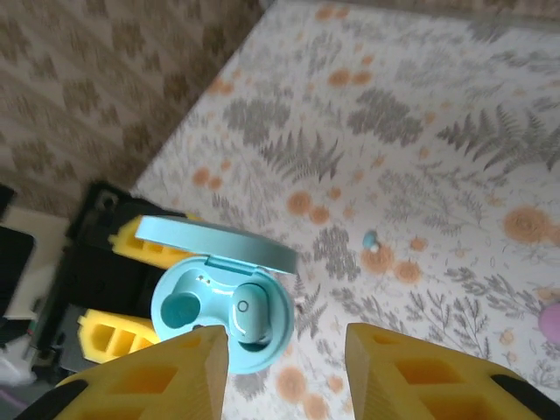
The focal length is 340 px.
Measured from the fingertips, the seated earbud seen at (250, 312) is 1.3 in away.
